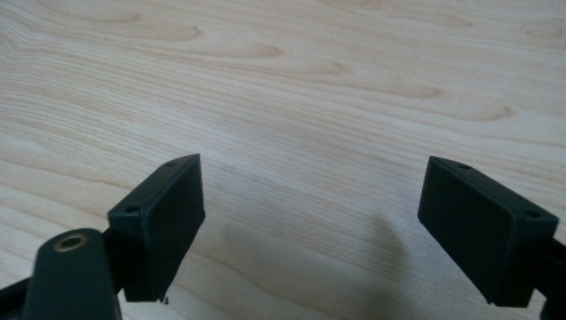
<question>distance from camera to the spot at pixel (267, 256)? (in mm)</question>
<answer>The depth is 109 mm.</answer>
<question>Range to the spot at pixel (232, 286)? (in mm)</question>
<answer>105 mm or so.</answer>
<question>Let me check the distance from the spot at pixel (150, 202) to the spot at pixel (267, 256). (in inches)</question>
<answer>It comes to 2.2 in.</answer>
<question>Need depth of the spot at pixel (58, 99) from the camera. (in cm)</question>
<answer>Maybe 14.6 cm.</answer>
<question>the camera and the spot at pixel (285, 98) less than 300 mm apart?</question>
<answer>yes</answer>
